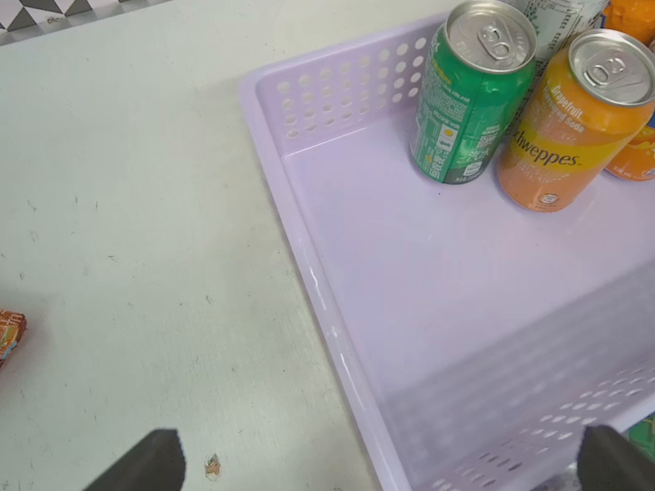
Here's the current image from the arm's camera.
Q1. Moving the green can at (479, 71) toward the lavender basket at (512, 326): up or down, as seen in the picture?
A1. Down.

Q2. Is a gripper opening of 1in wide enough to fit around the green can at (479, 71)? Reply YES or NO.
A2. NO.

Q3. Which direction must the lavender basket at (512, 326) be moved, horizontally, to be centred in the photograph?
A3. Left.

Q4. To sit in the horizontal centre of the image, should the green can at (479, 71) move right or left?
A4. Left.

